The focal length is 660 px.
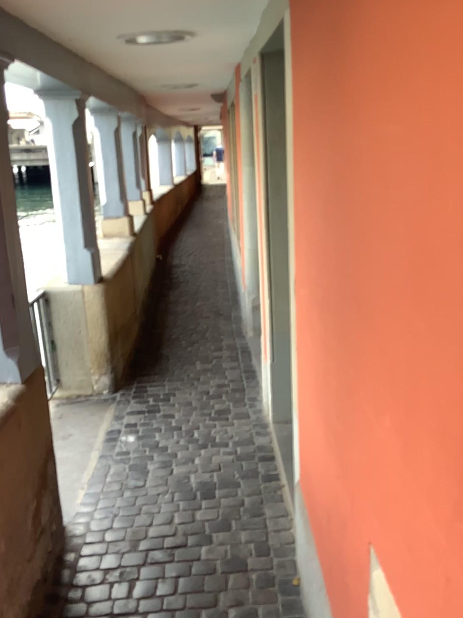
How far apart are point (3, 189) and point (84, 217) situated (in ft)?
6.03

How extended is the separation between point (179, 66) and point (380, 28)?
300 cm

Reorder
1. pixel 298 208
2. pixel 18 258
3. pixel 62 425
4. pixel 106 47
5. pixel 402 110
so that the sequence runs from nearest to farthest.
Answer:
1. pixel 402 110
2. pixel 298 208
3. pixel 18 258
4. pixel 106 47
5. pixel 62 425

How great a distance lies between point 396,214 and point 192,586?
189cm

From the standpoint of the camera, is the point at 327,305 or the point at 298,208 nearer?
the point at 327,305

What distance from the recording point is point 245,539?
8.85 ft

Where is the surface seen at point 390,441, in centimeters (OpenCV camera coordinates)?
(26, 21, 106)

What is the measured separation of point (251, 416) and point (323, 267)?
8.13 feet

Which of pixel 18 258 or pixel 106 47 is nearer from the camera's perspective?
pixel 18 258

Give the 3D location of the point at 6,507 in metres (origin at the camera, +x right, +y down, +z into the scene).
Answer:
(-0.74, 0.65, 2.16)

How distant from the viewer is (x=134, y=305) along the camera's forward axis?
16.4 feet

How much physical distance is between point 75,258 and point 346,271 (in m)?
3.16

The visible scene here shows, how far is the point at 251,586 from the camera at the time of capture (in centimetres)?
239

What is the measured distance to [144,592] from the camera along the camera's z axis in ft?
7.81

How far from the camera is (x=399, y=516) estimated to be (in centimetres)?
103

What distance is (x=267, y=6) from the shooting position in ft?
8.08

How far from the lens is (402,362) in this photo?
3.14 ft

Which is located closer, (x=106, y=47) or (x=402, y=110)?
(x=402, y=110)

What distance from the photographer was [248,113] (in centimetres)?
348

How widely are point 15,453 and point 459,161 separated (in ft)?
6.56

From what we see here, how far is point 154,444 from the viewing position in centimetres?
366

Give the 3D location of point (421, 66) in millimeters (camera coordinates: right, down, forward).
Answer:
(234, -297, 823)

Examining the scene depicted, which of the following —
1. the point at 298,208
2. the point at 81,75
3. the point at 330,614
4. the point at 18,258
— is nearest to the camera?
the point at 330,614
